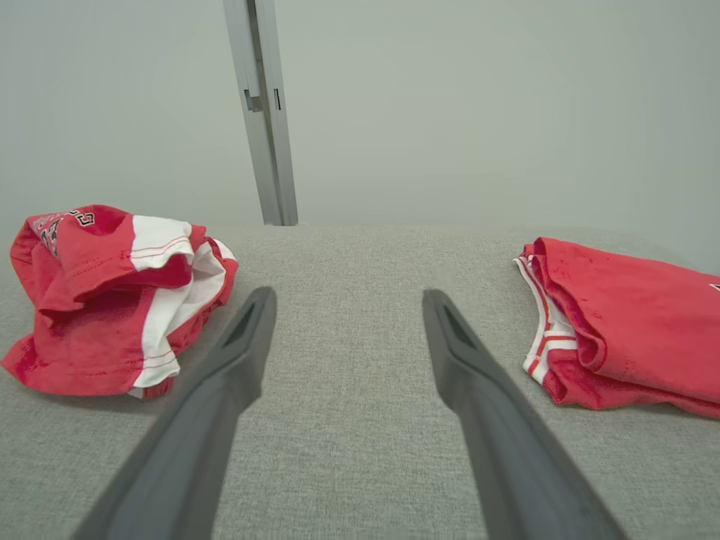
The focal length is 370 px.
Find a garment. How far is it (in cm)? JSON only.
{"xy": [124, 274], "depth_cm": 21.0}
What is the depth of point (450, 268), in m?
0.355
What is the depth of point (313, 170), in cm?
73.7
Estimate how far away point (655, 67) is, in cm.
59.4
